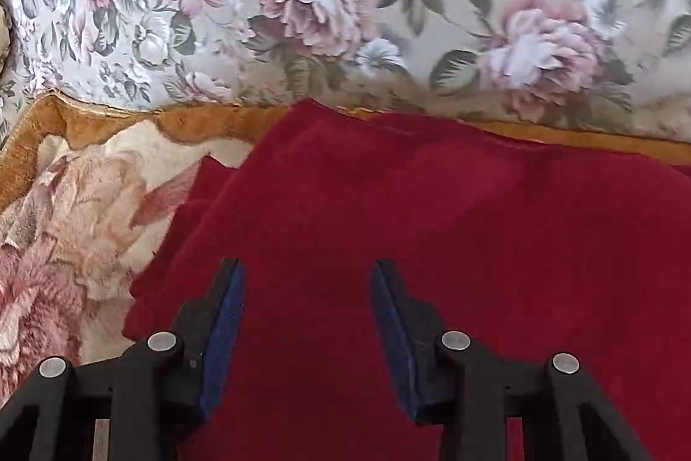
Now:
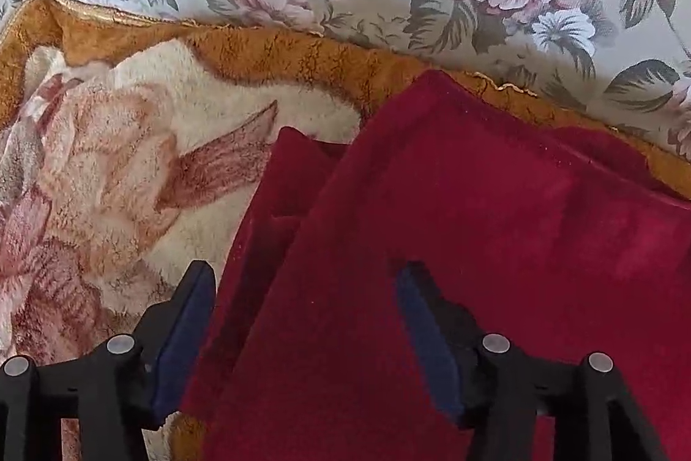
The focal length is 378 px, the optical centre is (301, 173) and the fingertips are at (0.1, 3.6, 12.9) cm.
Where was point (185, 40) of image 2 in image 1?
[152, 119]
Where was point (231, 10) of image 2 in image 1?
[183, 97]
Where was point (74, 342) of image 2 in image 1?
[65, 330]
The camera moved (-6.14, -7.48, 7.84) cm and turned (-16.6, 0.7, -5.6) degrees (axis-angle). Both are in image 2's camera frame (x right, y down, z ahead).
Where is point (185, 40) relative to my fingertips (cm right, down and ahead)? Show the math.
Same point in image 1: (152, 119)
Lens distortion: noticeable, but triangulation still works here
With the camera's turn undone = (152, 119) rotated by (16.6, -0.7, 5.6) degrees = (144, -18)
Shift in y = -18 - 40 = -58 px
Pixels from centre = -18 - 173 = -191 px
Depth = (focal length * move down - pixels from centre * move ahead) / shift = (378 * (-7.48) - (-191) * 7.84) / (-58) = (-2827.44 - (-1497.44)) / (-58) = -1330 / (-58) = 22.9 cm
Right of the camera ~ -7.6 cm
Down from the camera ~ -8.7 cm
From the fingertips = (right, down, depth) - fingertips = (-7.6, -8.7, 22.9) - (0.1, 3.6, 12.9) = (-7.7, -12.3, 10.0) cm
Between the fingers? no
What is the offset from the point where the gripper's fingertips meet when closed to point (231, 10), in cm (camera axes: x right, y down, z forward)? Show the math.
Same point in image 1: (183, 97)
Lens distortion: too large to triangulate
Depth ~ 24.7 cm
Right of the camera ~ -5.0 cm
Down from the camera ~ -11.6 cm
From the fingertips = (right, down, depth) - fingertips = (-5.0, -11.6, 24.7) - (0.1, 3.6, 12.9) = (-5.1, -15.2, 11.8) cm
Between the fingers? no
